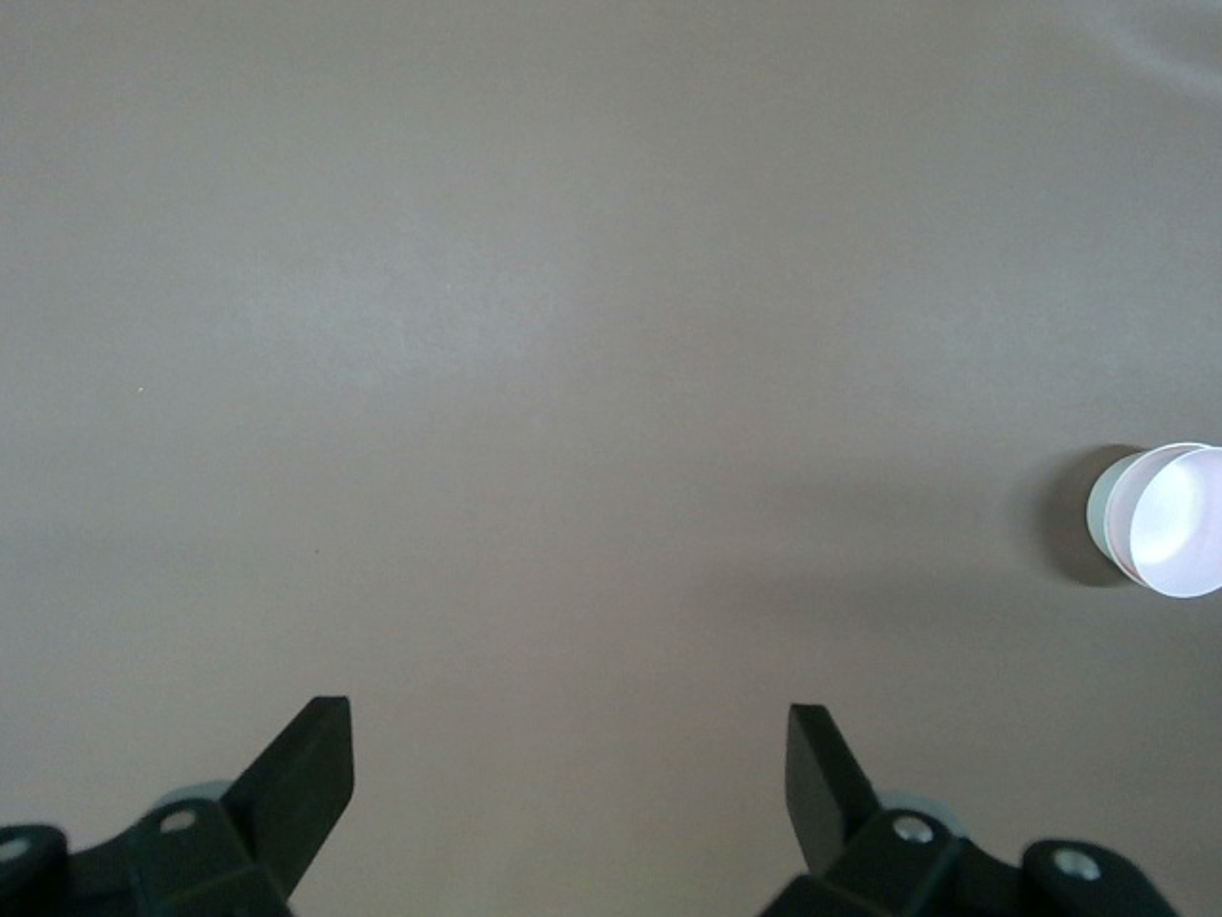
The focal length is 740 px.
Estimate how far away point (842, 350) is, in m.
0.61
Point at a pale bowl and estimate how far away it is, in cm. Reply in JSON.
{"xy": [1165, 520], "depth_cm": 59.6}
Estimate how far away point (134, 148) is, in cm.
62.5
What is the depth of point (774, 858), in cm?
65.5
